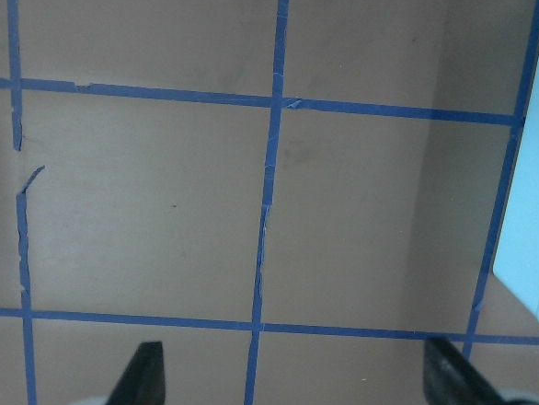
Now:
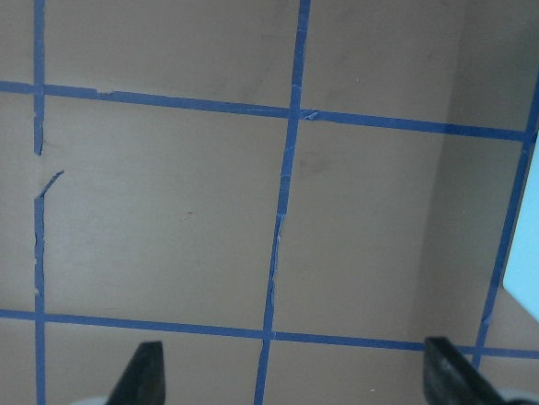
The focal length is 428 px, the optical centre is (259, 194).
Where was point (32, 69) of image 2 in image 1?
[8, 63]
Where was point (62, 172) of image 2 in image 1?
[42, 167]
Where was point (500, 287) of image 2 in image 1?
[491, 274]
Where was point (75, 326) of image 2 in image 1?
[63, 322]
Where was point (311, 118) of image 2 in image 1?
[294, 106]
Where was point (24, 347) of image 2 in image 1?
[12, 344]
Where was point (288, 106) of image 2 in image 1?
[270, 94]
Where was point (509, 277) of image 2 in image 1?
[499, 264]
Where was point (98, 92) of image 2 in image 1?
[76, 85]
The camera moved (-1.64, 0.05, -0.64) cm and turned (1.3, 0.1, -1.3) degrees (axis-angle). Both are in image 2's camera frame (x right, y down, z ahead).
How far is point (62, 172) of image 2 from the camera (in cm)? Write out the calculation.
In image 1: (42, 167)
Lens distortion: small
Without the rotation = (42, 167) rotated by (-1.3, -0.1, 1.3) degrees = (42, 172)
Shift in x = 42 - 62 = -20 px
Pixels from centre = 42 - 259 = -217 px
Depth = (focal length · move right - pixels from centre · move ahead) / shift = (428 · (-1.64) - (-217) · (-0.64)) / (-20) = (-701.92 - 138.88) / (-20) = -840.8 / (-20) = 42.0 cm
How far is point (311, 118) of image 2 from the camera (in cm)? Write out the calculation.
In image 1: (294, 106)
Lens distortion: small
Without the rotation = (294, 106) rotated by (-1.3, -0.1, 1.3) degrees = (295, 117)
Shift in x = 295 - 311 = -16 px
Pixels from centre = 295 - 259 = 36 px
Depth = (focal length · move right - pixels from centre · move ahead) / shift = (428 · (-1.64) - 36 · (-0.64)) / (-16) = (-701.92 - (-23.04)) / (-16) = -678.88 / (-16) = 42.4 cm
